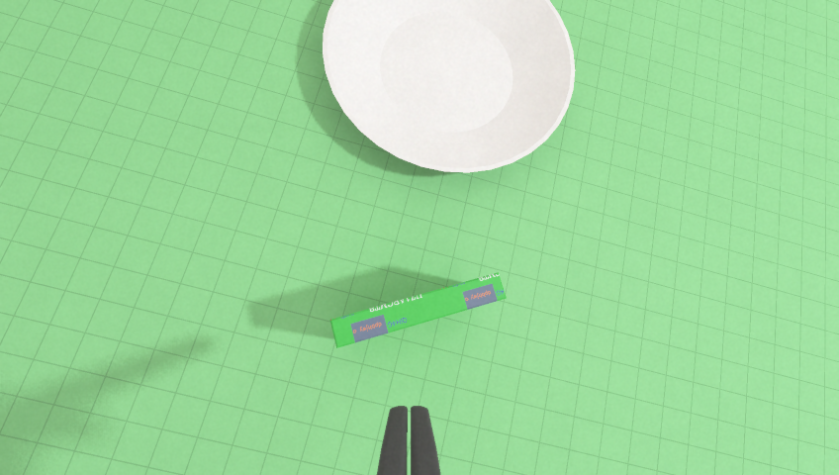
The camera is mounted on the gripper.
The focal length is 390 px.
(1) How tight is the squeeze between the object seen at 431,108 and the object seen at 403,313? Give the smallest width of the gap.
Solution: 69mm
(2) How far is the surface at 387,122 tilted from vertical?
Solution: 58°
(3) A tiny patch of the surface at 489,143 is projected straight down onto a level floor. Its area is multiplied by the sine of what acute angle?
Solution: 57°
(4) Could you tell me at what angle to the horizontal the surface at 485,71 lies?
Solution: 0°
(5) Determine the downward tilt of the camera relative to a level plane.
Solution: 76°
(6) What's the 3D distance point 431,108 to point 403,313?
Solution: 158mm
